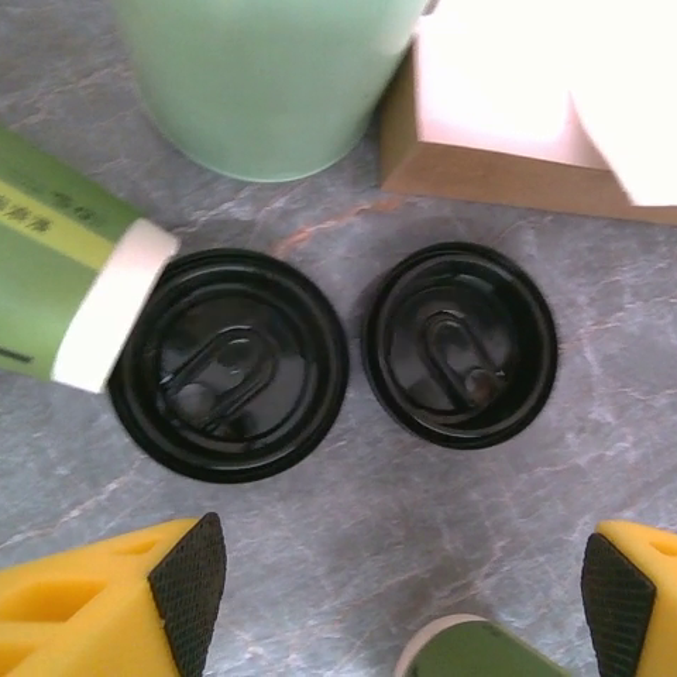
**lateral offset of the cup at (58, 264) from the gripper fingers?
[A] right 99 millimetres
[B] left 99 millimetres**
B

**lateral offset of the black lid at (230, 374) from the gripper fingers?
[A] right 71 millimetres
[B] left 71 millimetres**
B

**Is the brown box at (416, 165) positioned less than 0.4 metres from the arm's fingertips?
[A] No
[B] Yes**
B

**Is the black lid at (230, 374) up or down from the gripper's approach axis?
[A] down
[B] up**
A

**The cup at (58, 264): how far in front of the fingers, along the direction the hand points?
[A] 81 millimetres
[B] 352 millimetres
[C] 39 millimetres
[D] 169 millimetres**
A

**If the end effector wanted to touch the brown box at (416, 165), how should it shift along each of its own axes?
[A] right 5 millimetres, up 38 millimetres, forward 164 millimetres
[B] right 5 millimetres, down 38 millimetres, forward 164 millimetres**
A

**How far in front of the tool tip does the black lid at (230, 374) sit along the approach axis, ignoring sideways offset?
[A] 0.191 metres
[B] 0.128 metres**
B

